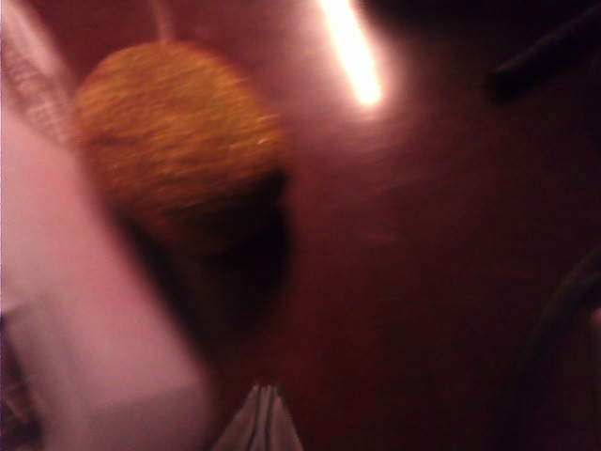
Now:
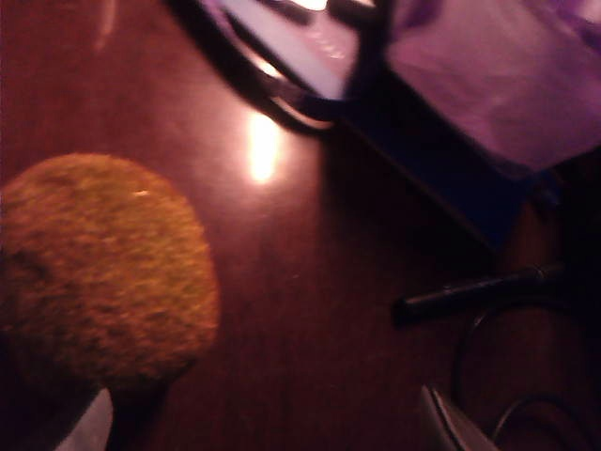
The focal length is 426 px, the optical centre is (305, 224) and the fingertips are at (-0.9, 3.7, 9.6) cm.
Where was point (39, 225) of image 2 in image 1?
[107, 110]
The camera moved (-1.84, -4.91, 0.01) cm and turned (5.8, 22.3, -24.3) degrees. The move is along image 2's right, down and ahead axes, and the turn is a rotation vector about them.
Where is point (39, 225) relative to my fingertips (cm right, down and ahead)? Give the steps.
In image 1: (107, 110)
Lens distortion: small
With the camera's turn undone = (107, 110) rotated by (-5.8, -22.3, 24.3) degrees = (-52, 1)
Shift in y = 1 - 225 = -224 px
Pixels from centre = 1 - 224 = -223 px
Depth = (focal length * move down - pixels from centre * move ahead) / shift = (426 * (-4.91) - (-223) * 0.01) / (-224) = (-2091.66 - (-2.23)) / (-224) = -2089.43 / (-224) = 9.3 cm
Right of the camera = (x - centre x) * depth / focal length = (39 - 305) * 9.3 / 426 = -5.8 cm
Down from the camera = (y - centre y) * depth / focal length = (225 - 224) * 9.3 / 426 = 0.0 cm
Offset = (right, down, depth) - fingertips = (-5.8, 0.0, 9.3) - (-0.9, 3.7, 9.6) = (-4.9, -3.7, -0.3) cm
Is that point where the fingertips would close? no
